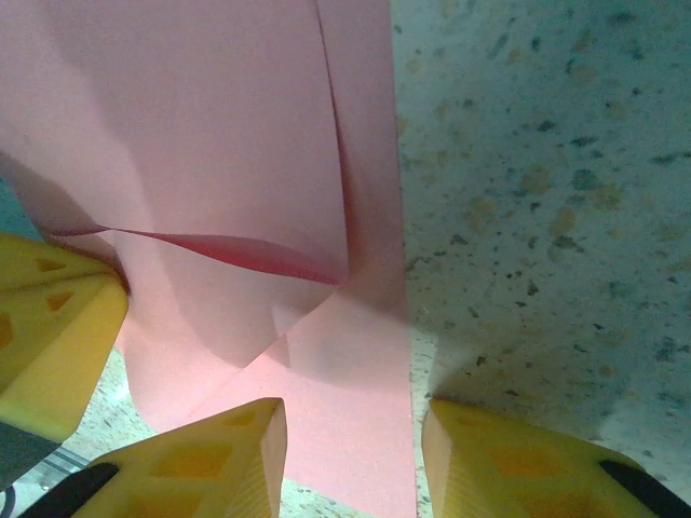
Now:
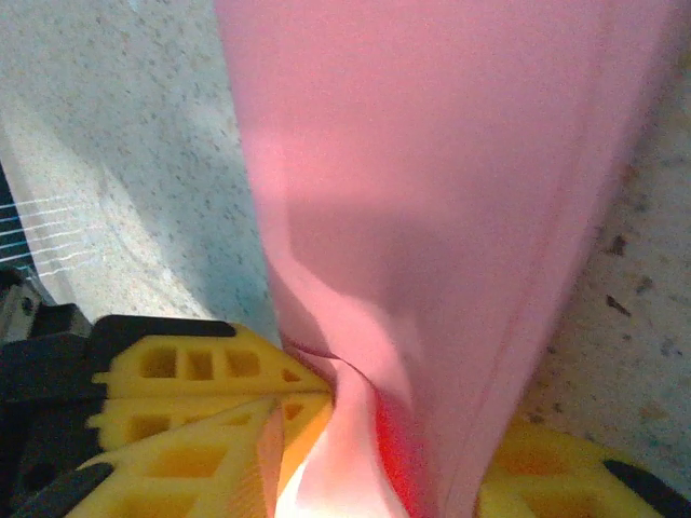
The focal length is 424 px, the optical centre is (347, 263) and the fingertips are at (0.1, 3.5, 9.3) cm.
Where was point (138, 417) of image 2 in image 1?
out of view
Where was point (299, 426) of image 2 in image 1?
[69, 316]
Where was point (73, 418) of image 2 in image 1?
out of view
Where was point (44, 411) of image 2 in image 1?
out of view
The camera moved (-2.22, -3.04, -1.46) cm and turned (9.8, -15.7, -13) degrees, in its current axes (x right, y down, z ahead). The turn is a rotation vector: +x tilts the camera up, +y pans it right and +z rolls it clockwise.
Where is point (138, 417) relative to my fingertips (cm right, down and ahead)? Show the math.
Match in image 1: out of view, so can't triangulate
Depth ≈ 10.5 cm
Right of the camera = (x - centre x) × depth / focal length = (138 - 347) × 10.5 / 424 = -5.2 cm
Down from the camera = (y - centre y) × depth / focal length = (417 - 263) × 10.5 / 424 = 3.8 cm
Offset = (right, down, depth) - fingertips = (-5.2, 3.8, 10.5) - (0.1, 3.5, 9.3) = (-5.3, 0.3, 1.2) cm
Is that point where the fingertips would close? no
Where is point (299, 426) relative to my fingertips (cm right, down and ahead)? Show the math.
Match in image 1: (69, 316)
Lens distortion: small
With the camera's turn undone = (69, 316) rotated by (-9.8, 15.7, 13) degrees = (196, 334)
Disparity in x = 196 - 299 = -103 px
Pixels from centre = 196 - 347 = -151 px
Depth = (focal length × move right - pixels from centre × move ahead) / disparity = (424 × (-2.22) - (-151) × (-1.46)) / (-103) = (-941.28 - 220.46) / (-103) = -1161.74 / (-103) = 11.3 cm
Right of the camera = (x - centre x) × depth / focal length = (299 - 347) × 11.3 / 424 = -1.3 cm
Down from the camera = (y - centre y) × depth / focal length = (426 - 263) × 11.3 / 424 = 4.3 cm
Offset = (right, down, depth) - fingertips = (-1.3, 4.3, 11.3) - (0.1, 3.5, 9.3) = (-1.4, 0.8, 2.0) cm
Is that point where the fingertips would close? maybe
